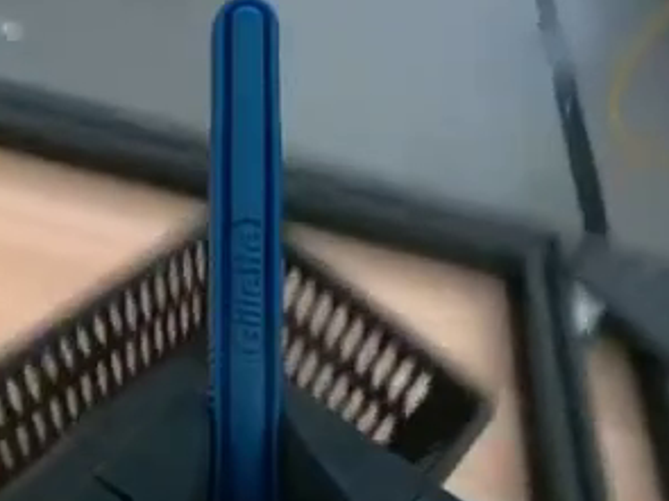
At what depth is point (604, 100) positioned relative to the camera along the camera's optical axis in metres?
2.253

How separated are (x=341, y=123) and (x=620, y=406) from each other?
1.561 m

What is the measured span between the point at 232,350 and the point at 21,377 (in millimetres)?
134

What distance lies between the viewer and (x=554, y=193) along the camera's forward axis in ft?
6.248

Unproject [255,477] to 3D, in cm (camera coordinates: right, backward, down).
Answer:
(-1.0, -8.9, 2.8)

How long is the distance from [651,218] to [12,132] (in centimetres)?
185.9

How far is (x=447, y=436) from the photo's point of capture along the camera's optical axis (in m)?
0.247

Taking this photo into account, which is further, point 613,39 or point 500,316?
point 613,39

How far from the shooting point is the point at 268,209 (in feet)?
0.328

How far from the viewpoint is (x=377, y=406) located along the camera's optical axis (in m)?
0.268

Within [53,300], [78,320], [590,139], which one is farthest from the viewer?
[590,139]

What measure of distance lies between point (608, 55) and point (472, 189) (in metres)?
0.888

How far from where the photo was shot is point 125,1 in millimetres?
1904

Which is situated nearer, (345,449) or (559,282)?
(345,449)

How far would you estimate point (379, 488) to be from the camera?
75 millimetres

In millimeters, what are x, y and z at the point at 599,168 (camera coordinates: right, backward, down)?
(644, -2027, -200)

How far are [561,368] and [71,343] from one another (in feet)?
0.650

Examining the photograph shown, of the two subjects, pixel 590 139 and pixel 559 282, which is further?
pixel 590 139

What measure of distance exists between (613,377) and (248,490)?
0.281m

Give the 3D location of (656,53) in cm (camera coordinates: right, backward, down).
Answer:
(95.4, -252.0, -59.5)

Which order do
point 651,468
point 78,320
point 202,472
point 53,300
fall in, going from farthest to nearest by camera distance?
point 651,468, point 53,300, point 78,320, point 202,472

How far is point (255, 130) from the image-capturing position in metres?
0.101

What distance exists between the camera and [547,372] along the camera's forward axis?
0.310 m
